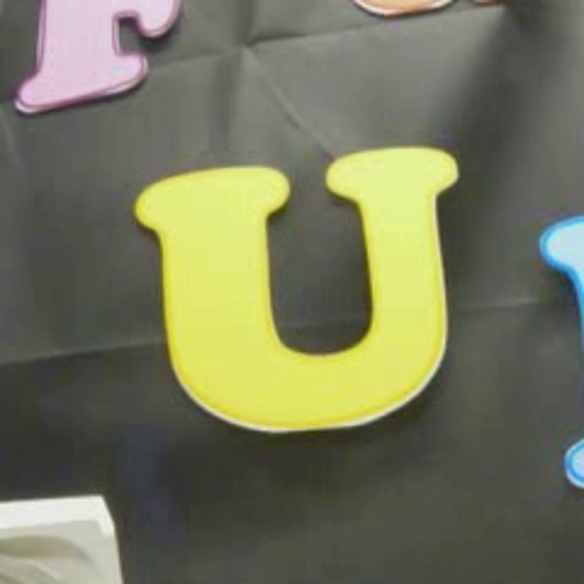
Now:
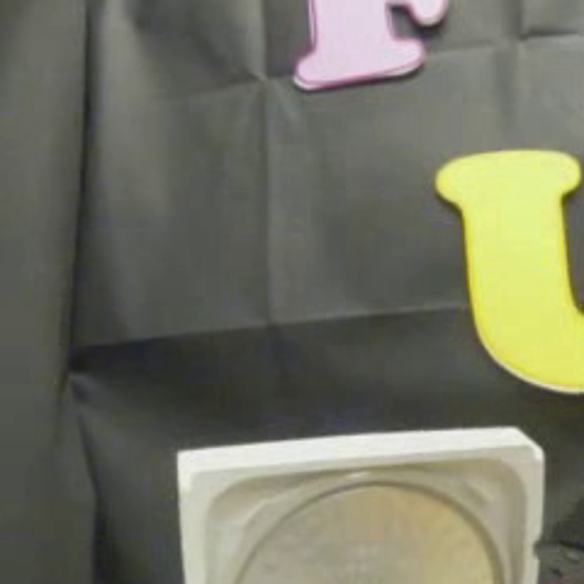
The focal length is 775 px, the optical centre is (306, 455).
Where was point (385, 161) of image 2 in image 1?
[97, 186]
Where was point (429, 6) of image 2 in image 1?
[157, 15]
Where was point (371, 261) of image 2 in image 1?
[71, 295]
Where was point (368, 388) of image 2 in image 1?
[68, 431]
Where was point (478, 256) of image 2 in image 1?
[175, 286]
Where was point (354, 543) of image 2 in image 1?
out of view
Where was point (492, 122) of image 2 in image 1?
[208, 138]
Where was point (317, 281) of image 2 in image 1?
[17, 318]
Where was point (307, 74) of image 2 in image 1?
[29, 97]
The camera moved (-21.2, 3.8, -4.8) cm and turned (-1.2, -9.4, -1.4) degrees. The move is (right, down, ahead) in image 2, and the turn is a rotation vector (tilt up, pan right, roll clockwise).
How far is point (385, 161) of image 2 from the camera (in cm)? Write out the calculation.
Match in image 1: (97, 186)
Lens distortion: too large to triangulate
Estimated depth ≈ 95.0 cm
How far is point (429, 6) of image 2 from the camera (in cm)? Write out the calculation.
Match in image 1: (157, 15)
Lens distortion: too large to triangulate
Estimated depth ≈ 92.8 cm
